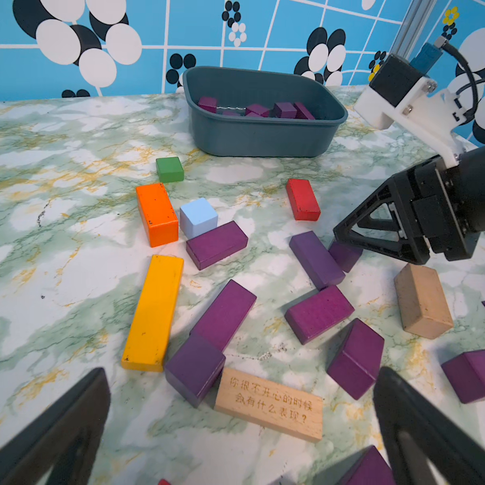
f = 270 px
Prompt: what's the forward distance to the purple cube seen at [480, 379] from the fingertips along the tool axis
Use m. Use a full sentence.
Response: The purple cube seen at [480, 379] lies ahead of the gripper tips, along the gripper axis, by 0.075 m.

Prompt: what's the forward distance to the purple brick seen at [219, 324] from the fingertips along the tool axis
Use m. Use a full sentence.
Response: The purple brick seen at [219, 324] lies ahead of the gripper tips, along the gripper axis, by 0.103 m.

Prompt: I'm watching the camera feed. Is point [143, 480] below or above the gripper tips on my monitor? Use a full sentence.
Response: Point [143, 480] appears below the gripper tips in the shot.

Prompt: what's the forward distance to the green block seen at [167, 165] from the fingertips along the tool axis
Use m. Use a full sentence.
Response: The green block seen at [167, 165] lies ahead of the gripper tips, along the gripper axis, by 0.282 m.

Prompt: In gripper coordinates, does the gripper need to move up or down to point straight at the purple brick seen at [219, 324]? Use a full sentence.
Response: In the tool frame, the vertical direction toward the purple brick seen at [219, 324] is down.

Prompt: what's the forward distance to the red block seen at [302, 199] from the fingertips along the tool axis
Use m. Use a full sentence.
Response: The red block seen at [302, 199] lies ahead of the gripper tips, along the gripper axis, by 0.262 m.

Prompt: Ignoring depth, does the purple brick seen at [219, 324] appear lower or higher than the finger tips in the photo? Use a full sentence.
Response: The purple brick seen at [219, 324] is higher in the photo.

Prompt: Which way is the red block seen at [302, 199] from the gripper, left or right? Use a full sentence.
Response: From the hand's current position, the red block seen at [302, 199] is to the right.

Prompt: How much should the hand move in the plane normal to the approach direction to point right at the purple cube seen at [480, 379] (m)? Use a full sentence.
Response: Aligning the claw with the purple cube seen at [480, 379] in the tool frame takes 0.189 m right and 0.107 m down.

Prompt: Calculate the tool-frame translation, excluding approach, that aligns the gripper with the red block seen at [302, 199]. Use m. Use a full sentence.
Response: In the end effector's frame, pointing the fingers straight at the red block seen at [302, 199] calls for a shift of 0.085 m right and 0.038 m down.

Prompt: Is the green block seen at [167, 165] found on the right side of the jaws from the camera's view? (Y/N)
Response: N

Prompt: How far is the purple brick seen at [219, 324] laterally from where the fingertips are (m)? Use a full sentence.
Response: Centering the tool tip on the purple brick seen at [219, 324] calls for a sideways translation of 0.014 m left.

